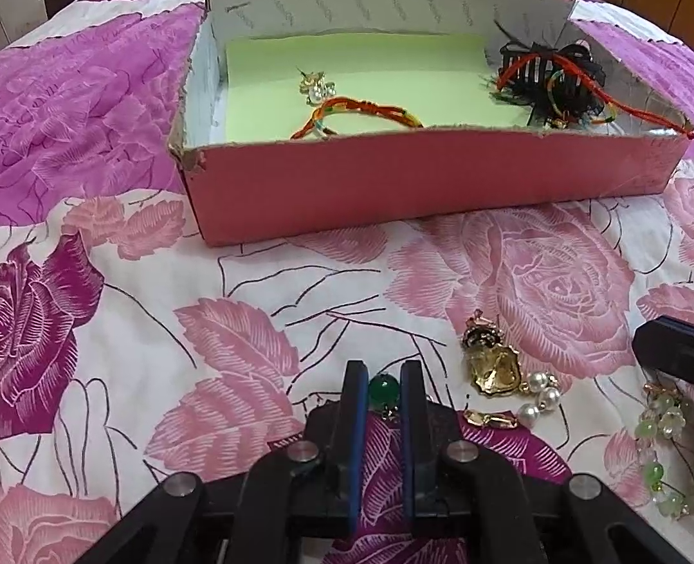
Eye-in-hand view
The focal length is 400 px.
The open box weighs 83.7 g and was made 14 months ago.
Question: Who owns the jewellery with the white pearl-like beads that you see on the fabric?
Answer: I can't tell from the photo.

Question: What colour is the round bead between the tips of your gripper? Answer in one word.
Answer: Green

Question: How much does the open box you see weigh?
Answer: The open box weighs 83.7 g.

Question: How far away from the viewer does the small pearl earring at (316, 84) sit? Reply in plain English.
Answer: Looks like 22.1 cm.

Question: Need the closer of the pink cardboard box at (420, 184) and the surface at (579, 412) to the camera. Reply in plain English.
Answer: the surface at (579, 412)

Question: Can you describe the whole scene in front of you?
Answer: I see an open cardboard box with a few accessories inside, standing on a surface covered with floral fabric. More jewellery, including pieces with pearl-like and green beads, lies on the fabric in front of the box. My dark gripper jaws reach in from the bottom of the view.

